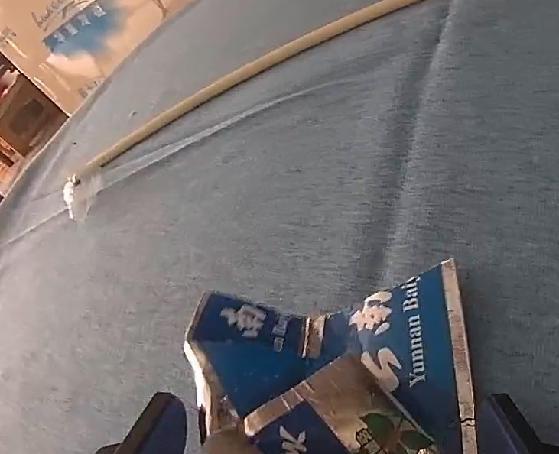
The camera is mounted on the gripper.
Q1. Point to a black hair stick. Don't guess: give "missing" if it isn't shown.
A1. missing

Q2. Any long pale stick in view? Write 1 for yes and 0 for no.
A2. 1

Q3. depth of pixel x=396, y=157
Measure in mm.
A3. Approx. 189 millimeters.

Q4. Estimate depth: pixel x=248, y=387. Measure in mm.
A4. Approx. 117 millimeters.

